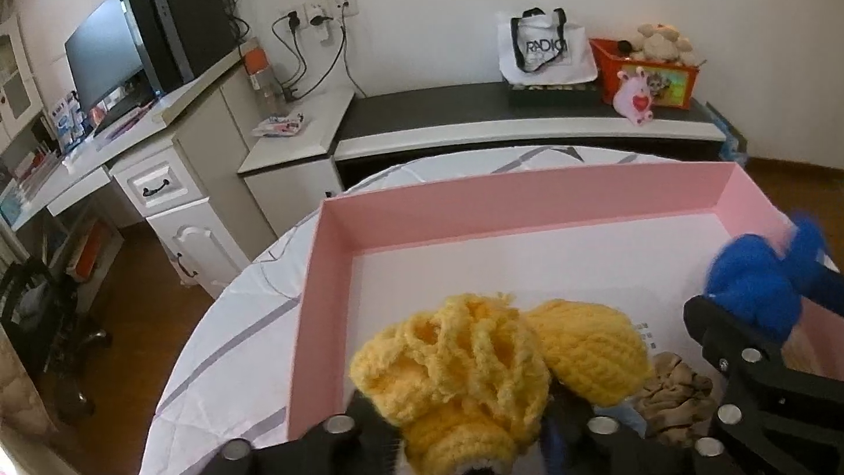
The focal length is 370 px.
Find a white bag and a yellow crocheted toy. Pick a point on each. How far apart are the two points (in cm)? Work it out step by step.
White bag: at (541, 49), depth ≈ 85.6 cm
Yellow crocheted toy: at (460, 375), depth ≈ 8.1 cm
Gap across the image ≈ 63.2 cm
Depth gap = 85.6 - 8.1 = 77.5 cm
Distance = sqrt(gap across the image^2 + depth gap^2) = sqrt(63.2^2 + 77.5^2) = 100.0 cm
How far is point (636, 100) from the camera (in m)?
0.878
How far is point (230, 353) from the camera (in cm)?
23.9
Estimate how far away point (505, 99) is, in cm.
105.3
